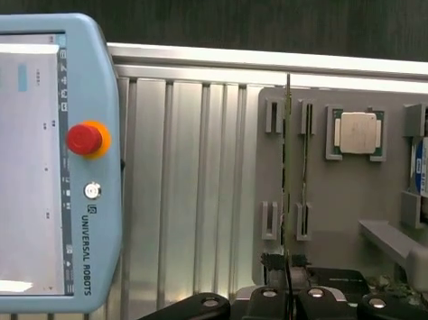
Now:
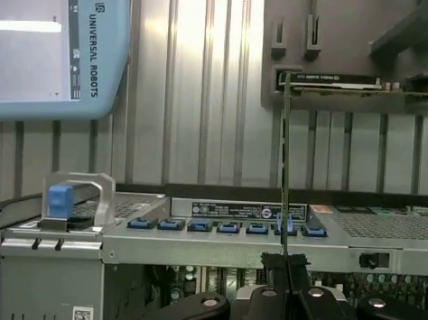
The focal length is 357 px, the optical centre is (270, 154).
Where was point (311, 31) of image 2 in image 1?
[301, 221]
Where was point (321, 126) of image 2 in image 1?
hidden
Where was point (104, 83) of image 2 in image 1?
[97, 280]
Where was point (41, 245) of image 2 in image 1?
out of view
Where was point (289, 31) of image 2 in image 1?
[279, 212]
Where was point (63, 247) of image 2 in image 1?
out of view
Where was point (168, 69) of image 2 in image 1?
[160, 248]
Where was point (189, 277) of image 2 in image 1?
out of view
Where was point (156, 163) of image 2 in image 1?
out of view
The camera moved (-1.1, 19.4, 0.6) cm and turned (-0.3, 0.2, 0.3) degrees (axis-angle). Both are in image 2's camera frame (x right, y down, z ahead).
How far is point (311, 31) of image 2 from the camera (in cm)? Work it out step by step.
Same point in image 1: (301, 221)
Lens distortion: small
With the camera's turn undone = (301, 221) rotated by (0.3, -0.2, -0.3) degrees = (300, 219)
Parallax in y = 219 − 31 = 188 px
Pixels from centre = 219 − 154 = 65 px
Depth = (focal length × move down − pixels from centre × move ahead) / parallax = (357 × 19.4 − 65 × 0.6) / 188 = (6925.8 − 39) / 188 = 6886.8 / 188 = 36.6 cm
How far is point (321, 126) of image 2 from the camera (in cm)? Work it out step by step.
Same point in image 1: hidden, so can't triangulate
Depth ≈ 39.4 cm
